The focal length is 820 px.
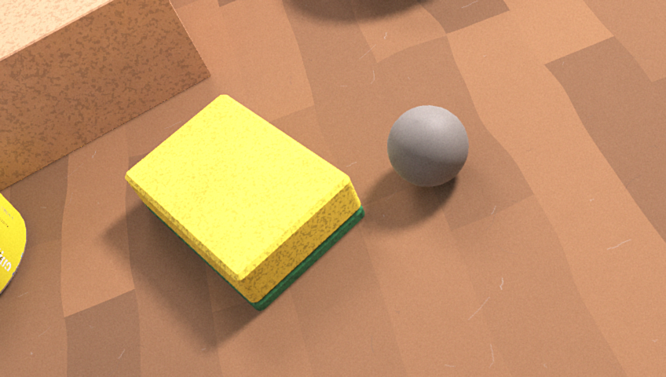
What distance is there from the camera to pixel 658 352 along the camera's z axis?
29.2 cm

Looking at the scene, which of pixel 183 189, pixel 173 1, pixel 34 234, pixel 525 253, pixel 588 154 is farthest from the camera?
pixel 173 1

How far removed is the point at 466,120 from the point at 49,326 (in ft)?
0.725

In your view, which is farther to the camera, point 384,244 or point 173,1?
point 173,1

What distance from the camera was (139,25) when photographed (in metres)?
0.437

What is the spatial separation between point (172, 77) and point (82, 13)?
6.3 cm

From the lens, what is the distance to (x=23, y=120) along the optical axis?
444 millimetres

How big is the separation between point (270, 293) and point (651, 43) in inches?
8.36

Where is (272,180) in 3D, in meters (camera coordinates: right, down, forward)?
(-0.027, -0.004, 0.366)

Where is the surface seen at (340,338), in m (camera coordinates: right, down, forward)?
(0.003, 0.062, 0.336)

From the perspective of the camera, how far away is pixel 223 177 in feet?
1.237

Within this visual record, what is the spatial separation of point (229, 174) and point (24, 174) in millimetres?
155

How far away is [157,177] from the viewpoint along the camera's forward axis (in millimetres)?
391

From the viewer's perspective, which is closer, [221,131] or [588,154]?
[588,154]

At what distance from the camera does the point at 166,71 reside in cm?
46.1

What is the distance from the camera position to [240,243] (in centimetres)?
34.8

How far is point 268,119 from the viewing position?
0.435 metres
